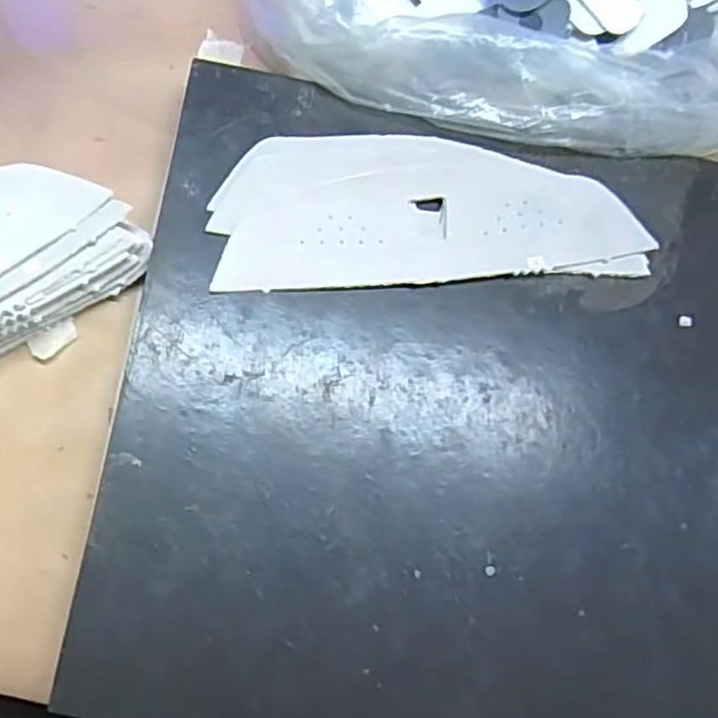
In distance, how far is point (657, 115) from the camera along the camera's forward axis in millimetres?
349

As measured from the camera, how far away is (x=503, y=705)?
11.61 inches

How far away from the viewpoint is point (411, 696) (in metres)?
0.29

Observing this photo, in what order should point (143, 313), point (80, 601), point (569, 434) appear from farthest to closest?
point (569, 434), point (143, 313), point (80, 601)

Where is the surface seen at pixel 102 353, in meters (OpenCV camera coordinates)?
(-0.125, -0.003, 0.314)

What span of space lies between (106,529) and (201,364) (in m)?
0.08

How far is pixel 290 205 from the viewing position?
12.62 inches

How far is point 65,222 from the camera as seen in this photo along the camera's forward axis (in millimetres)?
291

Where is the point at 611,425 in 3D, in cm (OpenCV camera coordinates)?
(11.0, 3.0, 33.2)

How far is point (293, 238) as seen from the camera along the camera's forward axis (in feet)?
1.04

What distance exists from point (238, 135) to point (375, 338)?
0.396ft

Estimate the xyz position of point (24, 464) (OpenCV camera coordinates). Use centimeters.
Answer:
(-15.5, 4.9, 29.3)

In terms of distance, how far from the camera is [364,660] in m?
0.29

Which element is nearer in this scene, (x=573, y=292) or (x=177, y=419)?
(x=177, y=419)

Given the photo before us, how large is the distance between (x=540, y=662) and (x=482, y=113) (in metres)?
0.25

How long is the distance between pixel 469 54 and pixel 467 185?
2.42 inches

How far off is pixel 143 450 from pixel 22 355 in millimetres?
79

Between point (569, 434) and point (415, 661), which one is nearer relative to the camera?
point (415, 661)

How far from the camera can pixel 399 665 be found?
29.1 centimetres

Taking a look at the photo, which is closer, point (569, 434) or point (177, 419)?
point (177, 419)

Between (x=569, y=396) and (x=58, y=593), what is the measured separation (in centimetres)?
24.7

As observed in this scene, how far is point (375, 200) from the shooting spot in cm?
33.0

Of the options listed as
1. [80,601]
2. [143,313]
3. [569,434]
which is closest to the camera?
[80,601]
